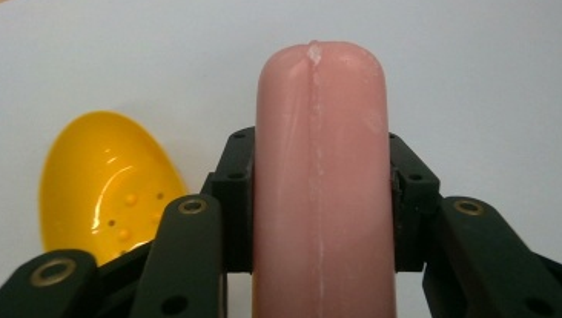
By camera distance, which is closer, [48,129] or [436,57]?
[48,129]

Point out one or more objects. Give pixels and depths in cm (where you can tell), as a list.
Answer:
- pink sausage (320, 185)
- yellow spoon-shaped bowl (106, 182): 20.3 cm

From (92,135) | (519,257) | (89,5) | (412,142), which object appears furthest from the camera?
(89,5)

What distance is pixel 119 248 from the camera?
0.196m

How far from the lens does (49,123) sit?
248 mm

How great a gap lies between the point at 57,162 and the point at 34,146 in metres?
0.079

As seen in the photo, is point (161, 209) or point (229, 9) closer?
point (161, 209)

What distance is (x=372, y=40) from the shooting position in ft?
0.914

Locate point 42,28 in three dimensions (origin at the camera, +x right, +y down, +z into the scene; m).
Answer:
(-0.196, -0.107, 0.278)

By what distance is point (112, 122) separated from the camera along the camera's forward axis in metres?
0.193

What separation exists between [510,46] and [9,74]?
0.405 metres

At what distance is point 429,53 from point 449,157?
0.304ft

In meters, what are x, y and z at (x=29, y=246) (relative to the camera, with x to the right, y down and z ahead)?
(-0.161, 0.056, 0.216)

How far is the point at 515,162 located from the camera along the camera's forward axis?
240mm

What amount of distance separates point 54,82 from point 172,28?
0.100 m

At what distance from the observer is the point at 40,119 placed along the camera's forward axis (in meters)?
0.249

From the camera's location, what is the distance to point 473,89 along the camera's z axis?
26.2cm

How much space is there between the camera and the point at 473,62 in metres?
0.270
